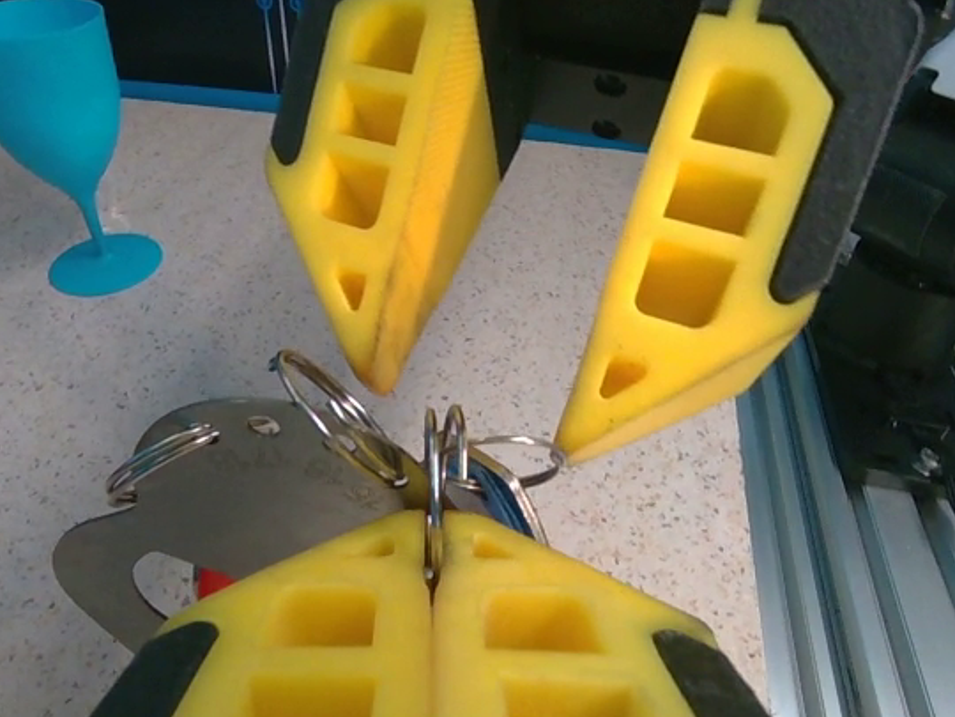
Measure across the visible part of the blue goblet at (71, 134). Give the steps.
Actual span ≈ 18.1 cm
Edge pixels: (12, 1), (137, 283)
Span in the image = √((137 - 12)² + (283 - 1)²) = 308 px
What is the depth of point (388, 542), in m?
0.083
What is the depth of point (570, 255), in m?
0.483
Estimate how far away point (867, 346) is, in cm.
36.7
